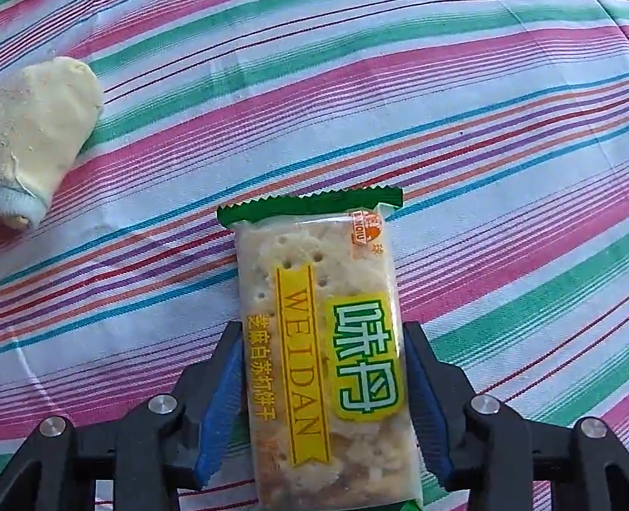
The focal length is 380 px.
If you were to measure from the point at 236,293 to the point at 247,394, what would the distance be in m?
0.037

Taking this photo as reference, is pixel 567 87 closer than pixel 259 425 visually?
No

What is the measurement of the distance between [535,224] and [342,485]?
11.5 cm

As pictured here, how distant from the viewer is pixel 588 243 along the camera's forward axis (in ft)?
0.420

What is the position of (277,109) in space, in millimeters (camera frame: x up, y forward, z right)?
(58, 146, -15)

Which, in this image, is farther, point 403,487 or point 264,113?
point 264,113

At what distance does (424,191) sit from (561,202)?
0.200 feet

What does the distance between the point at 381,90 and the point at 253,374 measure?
119 millimetres

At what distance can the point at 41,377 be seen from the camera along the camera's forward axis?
0.122 metres

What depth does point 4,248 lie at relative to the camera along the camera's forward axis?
0.135 metres

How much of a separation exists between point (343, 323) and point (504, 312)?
6.2cm

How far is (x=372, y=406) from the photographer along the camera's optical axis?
100 mm

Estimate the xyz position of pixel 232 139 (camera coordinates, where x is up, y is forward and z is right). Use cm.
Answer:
(4.5, 14.4, -3.2)

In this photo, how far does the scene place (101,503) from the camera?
0.360 ft

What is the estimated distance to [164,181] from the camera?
0.461 feet

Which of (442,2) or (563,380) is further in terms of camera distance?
(442,2)

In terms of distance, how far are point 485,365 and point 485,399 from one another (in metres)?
0.046

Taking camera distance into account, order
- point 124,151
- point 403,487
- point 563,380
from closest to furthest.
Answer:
point 403,487
point 563,380
point 124,151

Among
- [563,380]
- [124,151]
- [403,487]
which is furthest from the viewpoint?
[124,151]

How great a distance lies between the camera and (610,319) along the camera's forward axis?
11.9 centimetres

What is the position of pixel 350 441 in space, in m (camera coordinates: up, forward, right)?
(-0.052, 0.098, 0.010)

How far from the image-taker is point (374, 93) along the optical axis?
147 millimetres

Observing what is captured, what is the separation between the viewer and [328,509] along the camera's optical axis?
0.094 m
